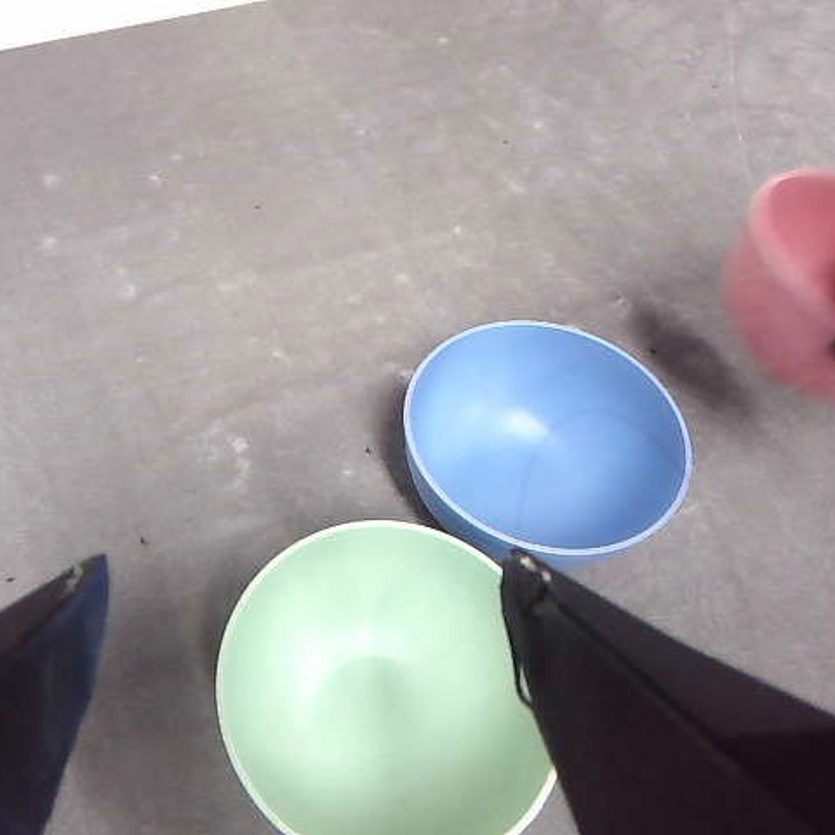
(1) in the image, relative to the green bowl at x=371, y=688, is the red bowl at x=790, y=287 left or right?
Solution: right
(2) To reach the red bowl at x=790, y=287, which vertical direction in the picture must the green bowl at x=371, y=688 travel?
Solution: up
